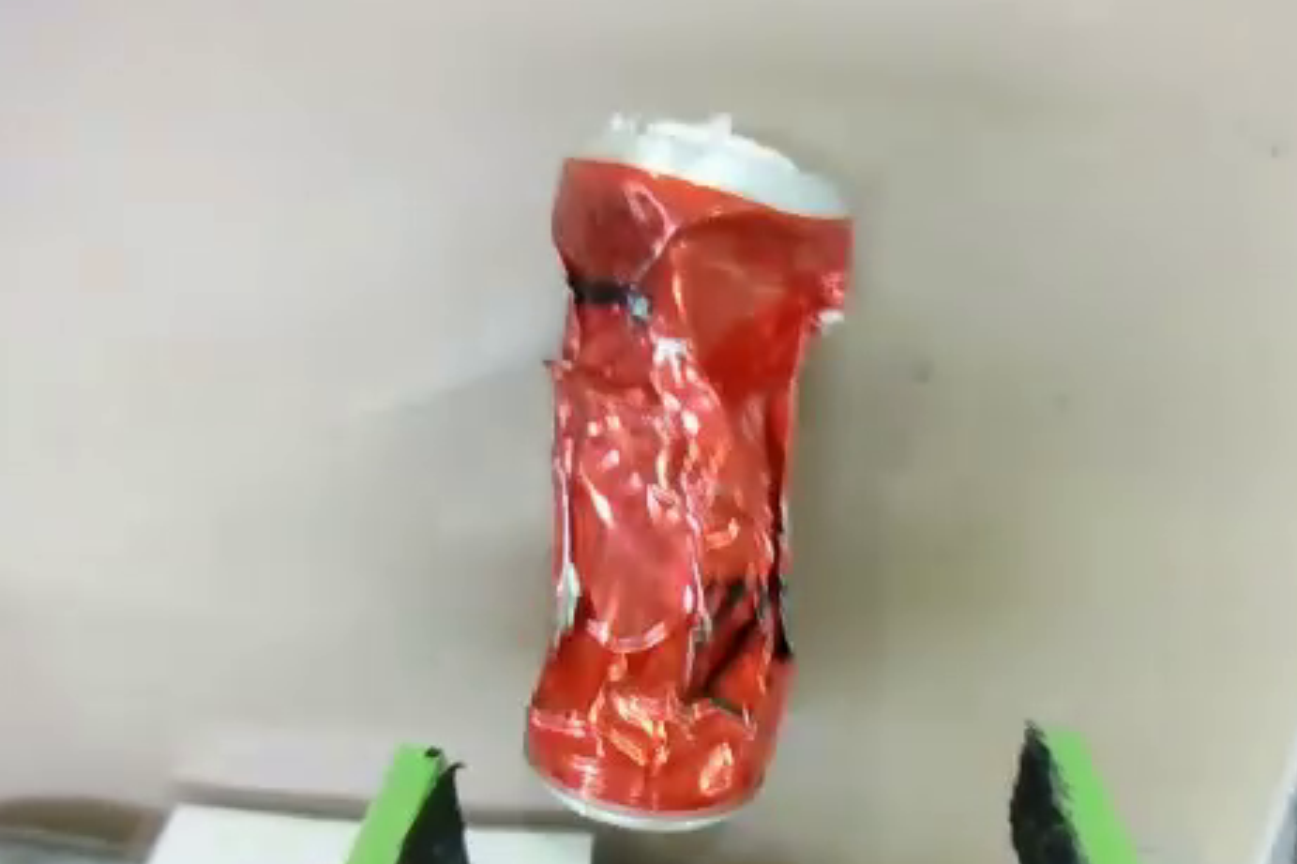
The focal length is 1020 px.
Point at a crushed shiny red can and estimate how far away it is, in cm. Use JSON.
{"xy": [704, 249], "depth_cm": 16.8}
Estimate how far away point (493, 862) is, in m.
0.23
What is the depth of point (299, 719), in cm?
23.4
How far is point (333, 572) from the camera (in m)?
0.23
